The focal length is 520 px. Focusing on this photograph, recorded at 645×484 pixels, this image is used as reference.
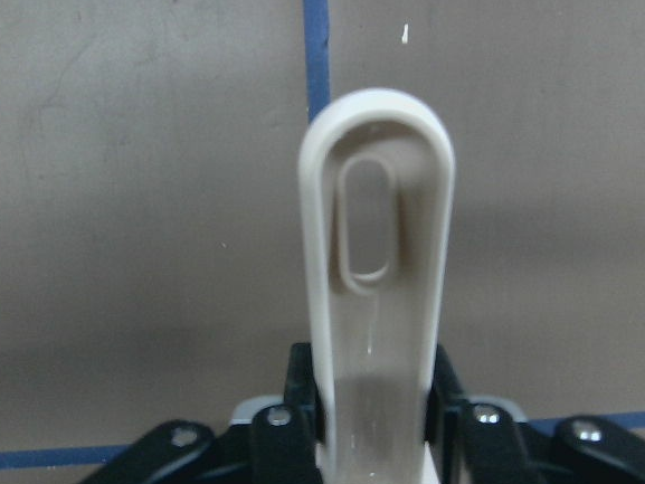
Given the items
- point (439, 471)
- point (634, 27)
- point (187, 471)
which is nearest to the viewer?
point (187, 471)

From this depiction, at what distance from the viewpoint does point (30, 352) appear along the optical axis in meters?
0.246

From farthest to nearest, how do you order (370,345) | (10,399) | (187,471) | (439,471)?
(10,399) > (370,345) > (439,471) > (187,471)

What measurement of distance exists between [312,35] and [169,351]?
15.7cm

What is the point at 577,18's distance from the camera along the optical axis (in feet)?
0.731

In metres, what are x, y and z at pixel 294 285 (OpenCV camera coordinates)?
(-0.013, 0.020, 0.244)

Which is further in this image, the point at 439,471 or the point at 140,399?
the point at 140,399

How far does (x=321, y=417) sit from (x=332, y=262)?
0.042m

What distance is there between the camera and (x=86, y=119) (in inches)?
8.84

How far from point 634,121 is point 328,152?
18.3cm

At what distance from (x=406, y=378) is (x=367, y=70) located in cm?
13.7

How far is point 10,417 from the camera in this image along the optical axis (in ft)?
0.829

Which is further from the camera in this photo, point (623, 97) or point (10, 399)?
point (10, 399)

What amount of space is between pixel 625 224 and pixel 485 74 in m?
0.098

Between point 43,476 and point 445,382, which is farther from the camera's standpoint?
point 43,476

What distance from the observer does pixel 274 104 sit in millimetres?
226

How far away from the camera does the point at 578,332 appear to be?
0.828ft

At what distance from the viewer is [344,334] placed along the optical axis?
148 millimetres

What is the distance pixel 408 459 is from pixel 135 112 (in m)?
0.174

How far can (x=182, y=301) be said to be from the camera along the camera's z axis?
9.58 inches

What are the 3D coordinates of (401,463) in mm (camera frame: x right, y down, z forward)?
(24, 66, 155)

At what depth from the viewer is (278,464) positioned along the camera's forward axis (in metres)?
0.086

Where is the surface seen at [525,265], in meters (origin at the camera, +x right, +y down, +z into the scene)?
(0.096, 0.011, 0.245)
